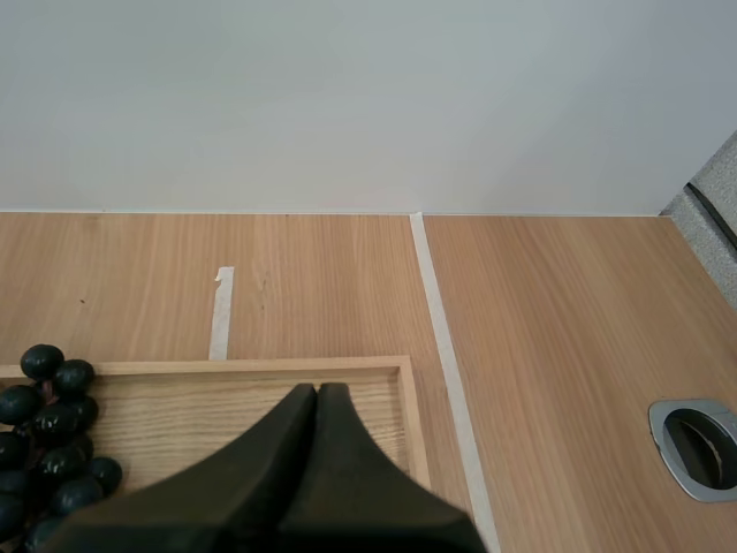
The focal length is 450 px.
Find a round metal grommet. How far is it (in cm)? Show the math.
Location: (696, 448)
Endpoints: (692, 400), (692, 498)
Apparent span = 498 - 400 = 98 px
True span ≈ 7.2 cm
Depth = focal length · true span / apparent span = 450 · 7.2 / 98 = 33.1 cm
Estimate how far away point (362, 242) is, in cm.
38.6
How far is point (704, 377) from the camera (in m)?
0.35
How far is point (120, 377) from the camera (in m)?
0.27
